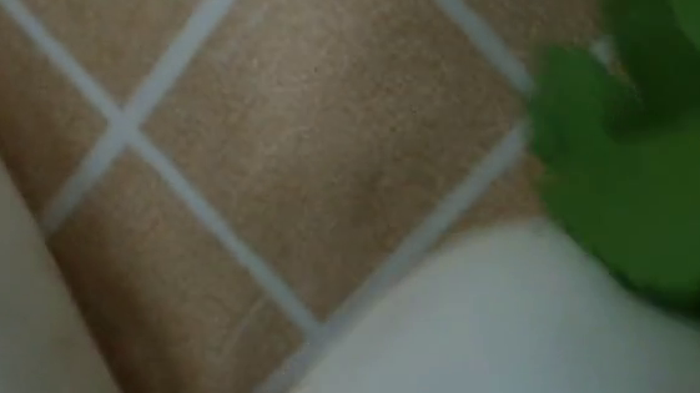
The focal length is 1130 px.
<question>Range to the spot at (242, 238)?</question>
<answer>Roughly 5.4 inches.</answer>
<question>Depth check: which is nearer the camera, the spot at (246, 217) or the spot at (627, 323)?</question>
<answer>The spot at (627, 323).</answer>
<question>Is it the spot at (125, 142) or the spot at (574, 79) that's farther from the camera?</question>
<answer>The spot at (125, 142).</answer>
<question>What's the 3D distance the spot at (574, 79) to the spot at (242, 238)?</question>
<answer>Roughly 1.8 inches.</answer>
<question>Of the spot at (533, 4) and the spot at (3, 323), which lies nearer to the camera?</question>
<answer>The spot at (533, 4).</answer>
